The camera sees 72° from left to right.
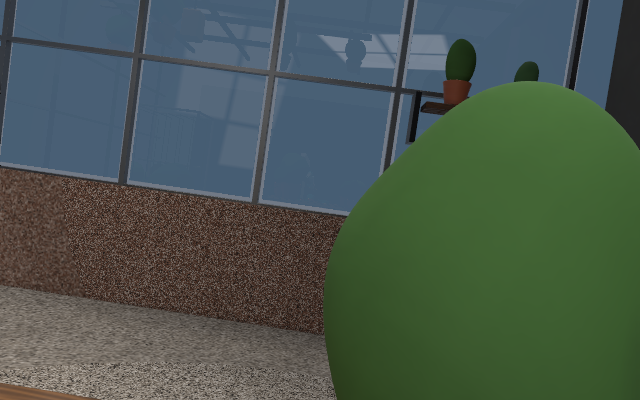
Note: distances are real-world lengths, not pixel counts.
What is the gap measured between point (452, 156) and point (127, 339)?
3.128 m

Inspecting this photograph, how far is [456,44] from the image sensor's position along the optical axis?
2934 millimetres

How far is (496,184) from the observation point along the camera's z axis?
0.671 feet

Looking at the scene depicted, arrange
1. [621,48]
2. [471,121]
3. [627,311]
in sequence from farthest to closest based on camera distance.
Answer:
[621,48]
[471,121]
[627,311]

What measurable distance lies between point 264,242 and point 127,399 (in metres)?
1.548

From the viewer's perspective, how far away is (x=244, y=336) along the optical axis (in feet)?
10.618

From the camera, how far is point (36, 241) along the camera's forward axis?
357.8cm

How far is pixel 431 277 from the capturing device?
20.4 cm

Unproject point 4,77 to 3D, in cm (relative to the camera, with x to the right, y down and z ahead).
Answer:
(-257.5, -100.0, 358.7)

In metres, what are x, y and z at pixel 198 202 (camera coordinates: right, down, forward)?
(-0.969, 0.020, 3.504)

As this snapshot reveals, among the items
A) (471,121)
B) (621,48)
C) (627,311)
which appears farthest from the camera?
(621,48)

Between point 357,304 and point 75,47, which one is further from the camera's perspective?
point 75,47

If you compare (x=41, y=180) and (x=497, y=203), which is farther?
(x=41, y=180)

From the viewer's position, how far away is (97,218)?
3547mm

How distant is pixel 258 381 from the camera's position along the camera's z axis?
2.569 meters

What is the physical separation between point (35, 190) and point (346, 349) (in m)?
4.056

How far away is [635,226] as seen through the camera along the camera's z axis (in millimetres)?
191

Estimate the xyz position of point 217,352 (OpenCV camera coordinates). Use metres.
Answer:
(-0.674, 1.003, 2.890)

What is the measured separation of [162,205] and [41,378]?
1.538 metres

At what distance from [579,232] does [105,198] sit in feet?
12.539

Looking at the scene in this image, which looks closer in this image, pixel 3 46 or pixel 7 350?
pixel 7 350

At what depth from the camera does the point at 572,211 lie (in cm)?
19.0

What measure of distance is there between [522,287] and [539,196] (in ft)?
0.136
